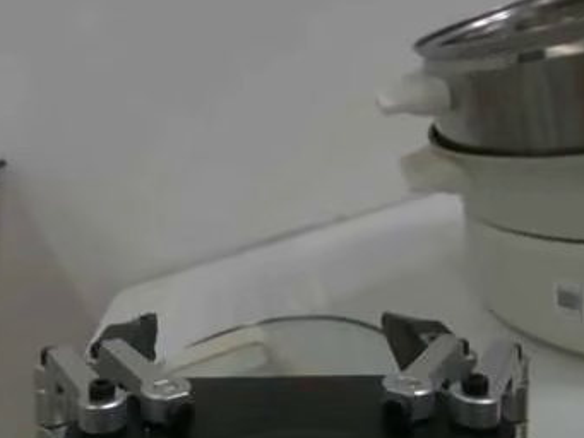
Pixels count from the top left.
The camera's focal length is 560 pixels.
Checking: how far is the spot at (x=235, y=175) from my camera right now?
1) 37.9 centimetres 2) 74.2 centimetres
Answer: 2)
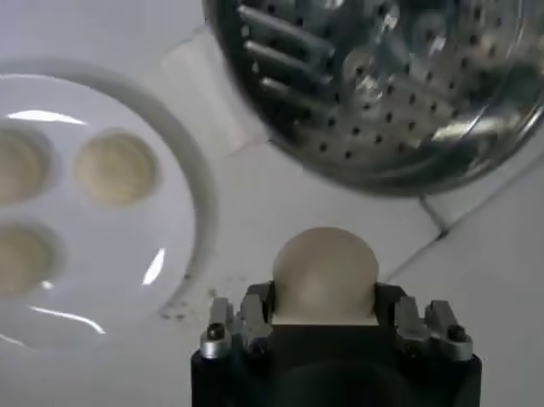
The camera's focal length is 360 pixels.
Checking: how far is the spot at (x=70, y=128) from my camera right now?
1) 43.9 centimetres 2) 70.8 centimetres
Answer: 1)
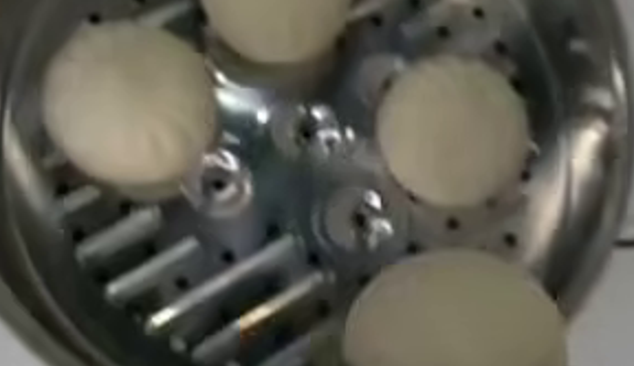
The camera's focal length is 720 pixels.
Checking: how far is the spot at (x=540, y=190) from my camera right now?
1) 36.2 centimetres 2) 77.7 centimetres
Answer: 1)
